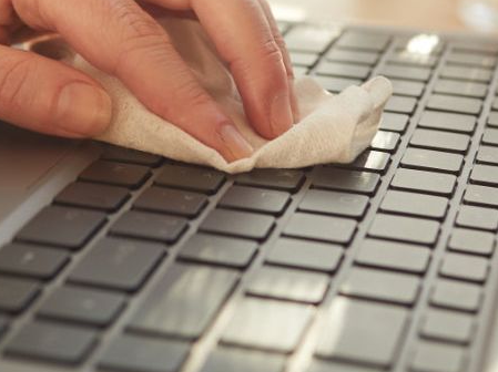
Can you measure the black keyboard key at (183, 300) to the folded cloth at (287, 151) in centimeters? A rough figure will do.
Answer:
9cm
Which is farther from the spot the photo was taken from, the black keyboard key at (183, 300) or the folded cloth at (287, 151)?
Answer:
the folded cloth
